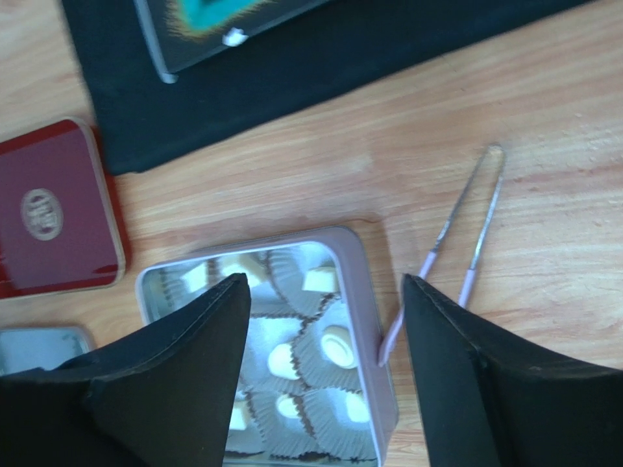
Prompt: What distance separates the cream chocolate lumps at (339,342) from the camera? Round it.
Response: 12 inches.

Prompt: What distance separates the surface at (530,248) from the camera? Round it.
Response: 11 inches.

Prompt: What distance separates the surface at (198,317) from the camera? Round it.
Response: 4 inches.

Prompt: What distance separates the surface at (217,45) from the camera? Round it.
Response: 12 inches.

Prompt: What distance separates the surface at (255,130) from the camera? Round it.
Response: 14 inches.

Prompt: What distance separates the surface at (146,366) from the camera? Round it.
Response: 3 inches.

